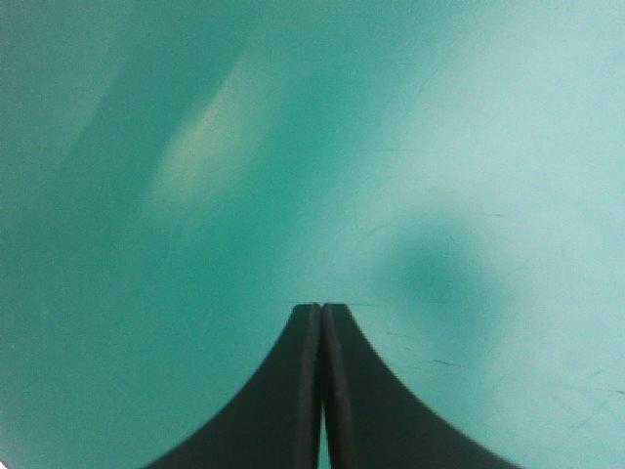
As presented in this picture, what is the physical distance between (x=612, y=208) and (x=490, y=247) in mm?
55

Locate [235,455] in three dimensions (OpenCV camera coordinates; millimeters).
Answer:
(-10, 31, 62)

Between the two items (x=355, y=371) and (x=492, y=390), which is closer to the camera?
(x=355, y=371)

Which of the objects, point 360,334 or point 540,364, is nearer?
point 360,334

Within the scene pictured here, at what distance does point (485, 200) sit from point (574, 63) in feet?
0.25

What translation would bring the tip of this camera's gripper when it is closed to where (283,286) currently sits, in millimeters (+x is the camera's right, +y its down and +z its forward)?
(-17, 9, 140)

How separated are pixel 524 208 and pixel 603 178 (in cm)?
3.5

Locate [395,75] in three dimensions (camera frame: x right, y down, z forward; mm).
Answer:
(43, -70, 250)

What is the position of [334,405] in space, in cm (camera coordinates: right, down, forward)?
(0.4, 3.2, 8.2)

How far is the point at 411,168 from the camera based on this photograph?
0.25 m

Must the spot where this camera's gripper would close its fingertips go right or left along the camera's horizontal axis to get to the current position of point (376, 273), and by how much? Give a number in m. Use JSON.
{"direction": "right", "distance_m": 0.032}

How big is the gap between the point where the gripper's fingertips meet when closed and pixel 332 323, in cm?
2.0

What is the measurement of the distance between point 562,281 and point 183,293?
19.6cm

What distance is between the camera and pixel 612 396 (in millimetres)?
222

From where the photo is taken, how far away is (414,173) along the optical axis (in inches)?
9.73

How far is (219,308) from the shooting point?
0.884 feet

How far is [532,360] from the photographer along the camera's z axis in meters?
0.23

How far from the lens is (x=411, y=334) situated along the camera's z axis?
247 mm

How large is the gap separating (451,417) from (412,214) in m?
0.10

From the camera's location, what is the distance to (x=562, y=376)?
0.745 ft

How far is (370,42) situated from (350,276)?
123 millimetres

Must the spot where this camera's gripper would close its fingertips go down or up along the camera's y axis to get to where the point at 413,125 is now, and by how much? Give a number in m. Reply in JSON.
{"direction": "up", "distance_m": 0.076}

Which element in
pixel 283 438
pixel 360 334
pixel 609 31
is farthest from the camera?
pixel 609 31

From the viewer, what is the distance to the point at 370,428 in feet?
0.22

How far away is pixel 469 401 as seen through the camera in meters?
0.24

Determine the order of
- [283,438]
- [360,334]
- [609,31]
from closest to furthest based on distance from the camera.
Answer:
[283,438], [360,334], [609,31]

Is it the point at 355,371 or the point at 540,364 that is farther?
the point at 540,364
